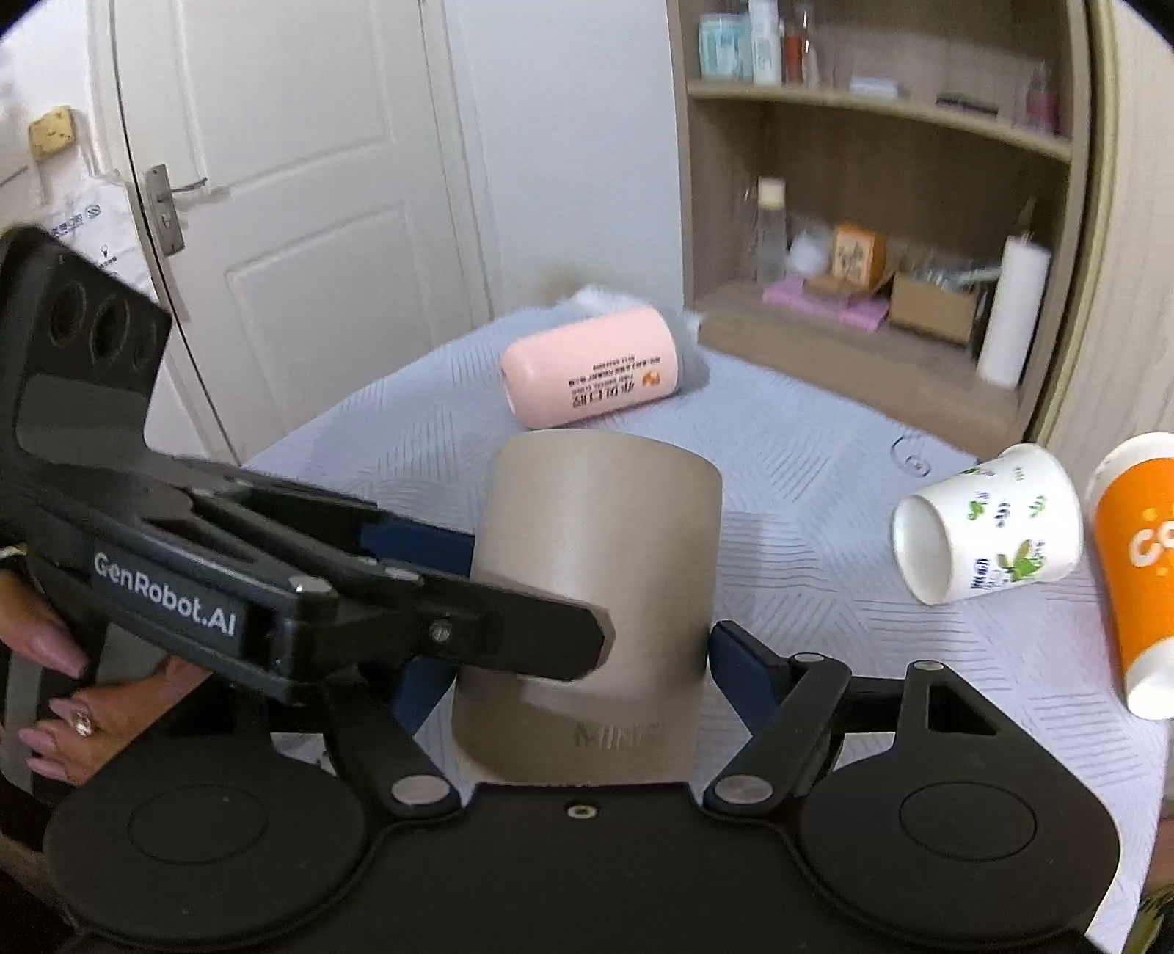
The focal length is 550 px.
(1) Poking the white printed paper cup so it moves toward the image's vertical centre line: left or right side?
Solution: Right.
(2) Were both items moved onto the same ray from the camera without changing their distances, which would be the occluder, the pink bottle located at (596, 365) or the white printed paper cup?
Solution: The white printed paper cup.
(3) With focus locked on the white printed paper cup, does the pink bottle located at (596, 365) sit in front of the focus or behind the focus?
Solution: Behind the focus.
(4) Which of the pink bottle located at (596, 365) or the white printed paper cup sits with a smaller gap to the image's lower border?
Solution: The white printed paper cup.
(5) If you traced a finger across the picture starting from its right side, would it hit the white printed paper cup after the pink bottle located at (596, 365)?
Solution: No.
